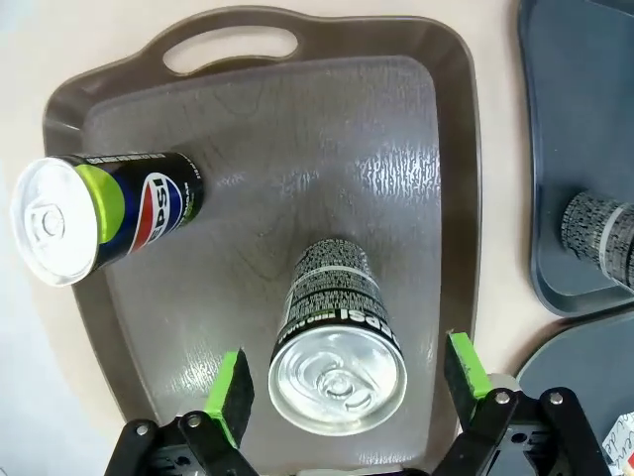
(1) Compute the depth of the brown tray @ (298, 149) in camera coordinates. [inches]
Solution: 8.5 inches.
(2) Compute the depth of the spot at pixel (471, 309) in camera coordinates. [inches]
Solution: 8.7 inches.
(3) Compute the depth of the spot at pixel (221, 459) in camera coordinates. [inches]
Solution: 3.3 inches.
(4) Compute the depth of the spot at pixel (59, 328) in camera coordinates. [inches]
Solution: 10.6 inches.
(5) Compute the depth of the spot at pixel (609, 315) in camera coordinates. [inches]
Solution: 9.7 inches.
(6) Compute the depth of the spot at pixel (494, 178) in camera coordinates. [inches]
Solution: 8.7 inches.
